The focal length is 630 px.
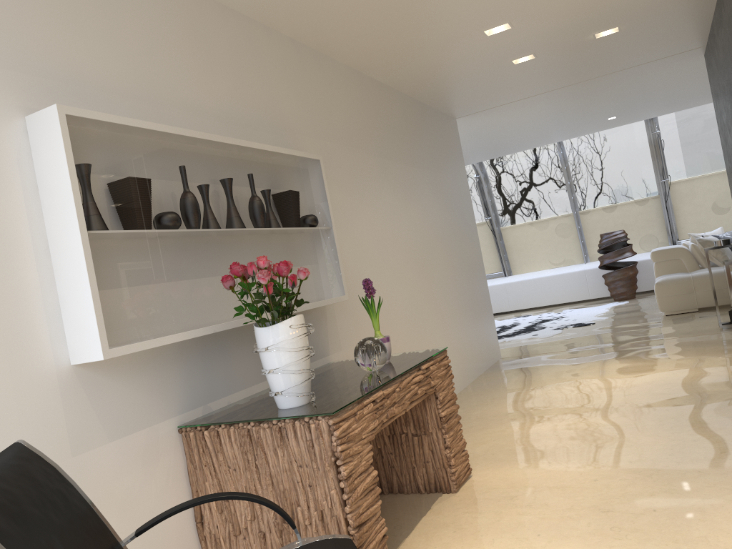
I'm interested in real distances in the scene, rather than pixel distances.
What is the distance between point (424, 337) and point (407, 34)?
2.45 m

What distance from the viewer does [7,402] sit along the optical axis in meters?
2.07

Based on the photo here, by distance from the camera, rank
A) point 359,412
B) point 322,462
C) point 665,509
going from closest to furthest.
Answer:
point 322,462 → point 359,412 → point 665,509

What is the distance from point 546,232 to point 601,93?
16.7ft

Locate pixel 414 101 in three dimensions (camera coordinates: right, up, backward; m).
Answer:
(0.48, 1.71, -6.30)

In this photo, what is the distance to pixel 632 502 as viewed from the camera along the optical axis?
113 inches

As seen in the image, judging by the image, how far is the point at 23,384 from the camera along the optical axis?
83.9 inches

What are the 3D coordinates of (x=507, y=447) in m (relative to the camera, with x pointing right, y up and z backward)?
(0.90, -1.10, -4.05)

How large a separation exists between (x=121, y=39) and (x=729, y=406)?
4064 millimetres

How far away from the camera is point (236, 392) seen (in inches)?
123

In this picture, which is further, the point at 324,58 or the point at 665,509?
the point at 324,58

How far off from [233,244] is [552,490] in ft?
6.58

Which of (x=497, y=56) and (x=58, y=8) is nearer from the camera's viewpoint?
(x=58, y=8)

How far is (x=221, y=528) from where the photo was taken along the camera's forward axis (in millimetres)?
2654

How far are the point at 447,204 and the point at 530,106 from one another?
197 cm

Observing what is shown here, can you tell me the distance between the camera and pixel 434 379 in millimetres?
3372

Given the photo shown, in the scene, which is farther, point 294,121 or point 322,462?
point 294,121

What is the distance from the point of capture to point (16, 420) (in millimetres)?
2089

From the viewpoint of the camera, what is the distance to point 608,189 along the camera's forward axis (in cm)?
1189

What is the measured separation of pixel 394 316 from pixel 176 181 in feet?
8.46

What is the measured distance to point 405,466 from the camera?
3.52 m

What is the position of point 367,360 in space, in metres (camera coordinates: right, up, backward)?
(0.01, -0.43, -3.16)

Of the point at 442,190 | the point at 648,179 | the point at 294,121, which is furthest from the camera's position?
the point at 648,179
